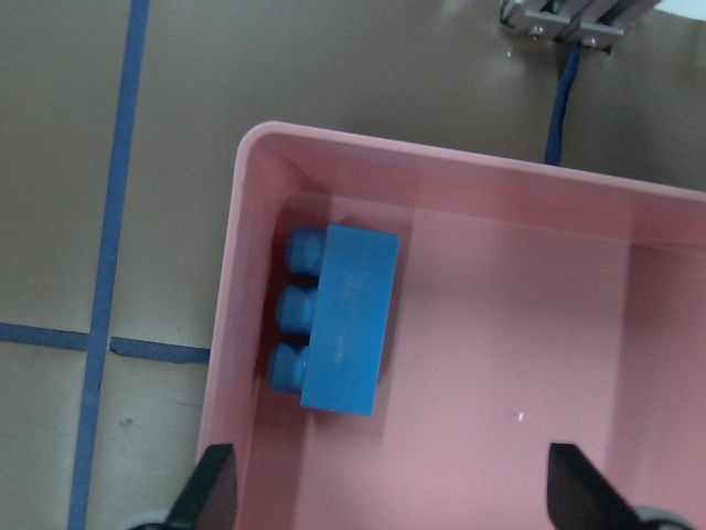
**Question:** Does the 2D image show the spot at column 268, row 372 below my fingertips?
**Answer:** no

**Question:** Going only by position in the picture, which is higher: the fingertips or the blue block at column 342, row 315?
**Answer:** the blue block at column 342, row 315

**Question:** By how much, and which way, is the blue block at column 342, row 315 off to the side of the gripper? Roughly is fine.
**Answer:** left by 2 centimeters

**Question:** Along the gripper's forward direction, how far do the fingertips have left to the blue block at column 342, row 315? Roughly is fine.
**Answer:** 10 centimeters

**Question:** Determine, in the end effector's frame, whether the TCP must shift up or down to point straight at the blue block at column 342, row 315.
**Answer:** up

